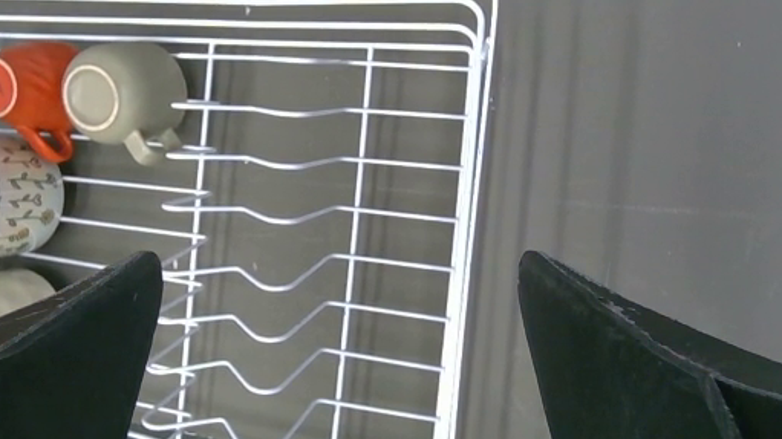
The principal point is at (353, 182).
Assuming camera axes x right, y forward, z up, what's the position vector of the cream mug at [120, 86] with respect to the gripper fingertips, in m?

(-0.134, 0.204, 0.077)

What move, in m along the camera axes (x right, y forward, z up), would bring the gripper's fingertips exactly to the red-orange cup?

(-0.208, 0.222, 0.081)

